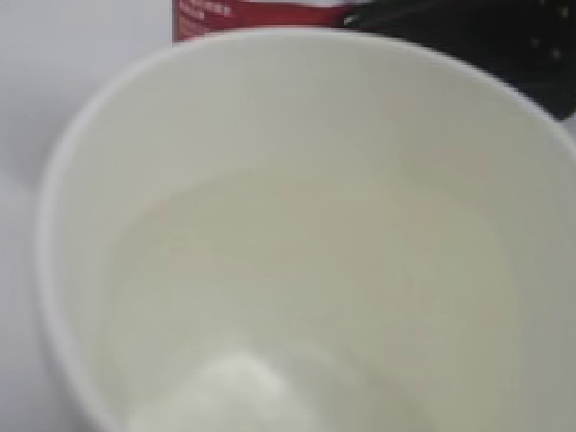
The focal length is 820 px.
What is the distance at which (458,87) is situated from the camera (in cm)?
9.6

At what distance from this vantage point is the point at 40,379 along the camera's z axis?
0.641 ft

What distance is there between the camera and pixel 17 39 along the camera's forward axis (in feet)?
1.193

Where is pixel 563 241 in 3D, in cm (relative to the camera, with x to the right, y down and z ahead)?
(2.9, 0.3, 8.6)

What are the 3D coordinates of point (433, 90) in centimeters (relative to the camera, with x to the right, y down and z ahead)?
(1.7, -1.5, 9.8)

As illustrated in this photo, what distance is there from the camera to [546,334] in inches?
3.53

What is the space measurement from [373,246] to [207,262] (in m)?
0.024

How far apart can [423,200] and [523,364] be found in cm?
2.5

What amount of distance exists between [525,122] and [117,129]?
0.044 meters

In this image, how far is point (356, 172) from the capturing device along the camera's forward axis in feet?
0.359

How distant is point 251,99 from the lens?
101 millimetres

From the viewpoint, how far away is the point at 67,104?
1.034ft

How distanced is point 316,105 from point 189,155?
0.017 metres

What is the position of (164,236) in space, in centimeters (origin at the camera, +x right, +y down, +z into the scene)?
(-1.6, 0.3, 10.7)

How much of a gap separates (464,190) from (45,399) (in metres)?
0.127

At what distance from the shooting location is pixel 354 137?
0.106m

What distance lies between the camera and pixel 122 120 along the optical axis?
0.089 m

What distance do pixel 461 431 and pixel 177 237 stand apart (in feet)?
0.153
